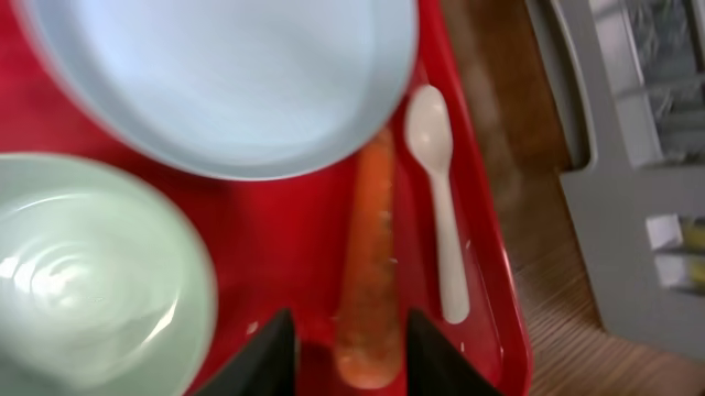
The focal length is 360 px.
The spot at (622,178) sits 0.255 m from the camera.
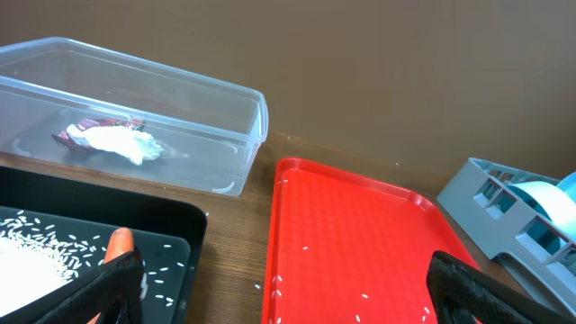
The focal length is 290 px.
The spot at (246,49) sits 0.527 m from the camera.
